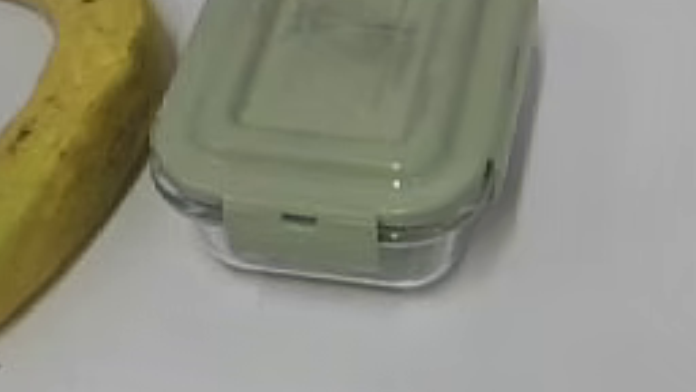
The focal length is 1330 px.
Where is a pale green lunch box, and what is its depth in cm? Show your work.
Position in the image: (333, 137)
Endpoints: (180, 69), (520, 111)
Apparent size = sqrt((520 - 180)**2 + (111 - 69)**2) = 343 px
Physical size ~ 10.5 cm
Distance = focal length * physical size / apparent size = 1330 * 10.5 / 343 = 40.7 cm
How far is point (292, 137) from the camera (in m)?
0.392
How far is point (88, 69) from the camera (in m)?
0.442
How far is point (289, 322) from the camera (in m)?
0.428
